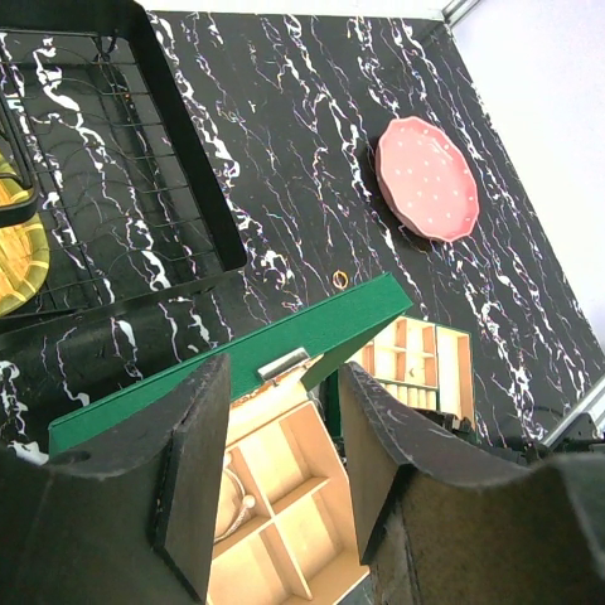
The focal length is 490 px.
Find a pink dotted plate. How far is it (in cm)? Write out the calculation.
Position in the image: (426, 182)
Edges: (395, 120), (455, 239)
Apparent size = sqrt((455 - 395)^2 + (239 - 120)^2) = 133 px
Actual size ≈ 19.3 cm
Distance from the camera = focal length * actual size / apparent size = 490 * 19.3 / 133 = 71.1 cm
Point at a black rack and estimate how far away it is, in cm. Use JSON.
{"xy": [66, 82], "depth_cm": 48.2}
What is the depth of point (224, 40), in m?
0.605
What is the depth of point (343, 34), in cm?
72.9
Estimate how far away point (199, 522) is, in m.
0.103
